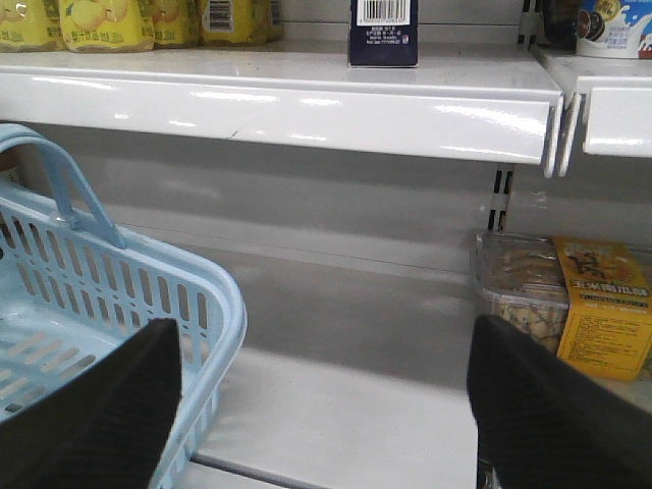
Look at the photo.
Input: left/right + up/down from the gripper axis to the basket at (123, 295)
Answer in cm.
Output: In the gripper frame, pointing the fingers straight at the basket at (123, 295) calls for a shift of 16.8 centimeters to the left and 13.2 centimeters down.
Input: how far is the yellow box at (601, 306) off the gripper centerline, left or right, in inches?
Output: The sideways correction needed to align the end effector with the yellow box at (601, 306) is 9.9 inches to the right.
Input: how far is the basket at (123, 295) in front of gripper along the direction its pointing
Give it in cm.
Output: The approach-axis offset between the TCP and the basket at (123, 295) is 27.8 centimeters.
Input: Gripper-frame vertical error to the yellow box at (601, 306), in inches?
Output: The up/down offset of the yellow box at (601, 306) from the tool axis, in the gripper's frame, is 6.1 inches down.
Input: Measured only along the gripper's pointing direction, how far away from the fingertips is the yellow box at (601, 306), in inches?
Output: The fingertips would come level with the yellow box at (601, 306) after a forward move of 11.8 inches.
